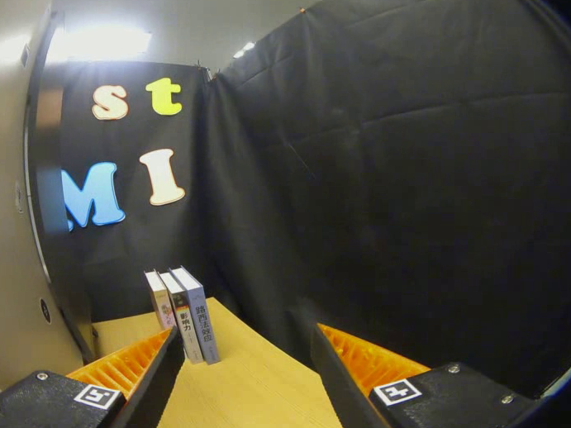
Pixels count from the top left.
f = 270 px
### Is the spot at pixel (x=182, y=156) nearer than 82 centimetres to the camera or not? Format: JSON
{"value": false}

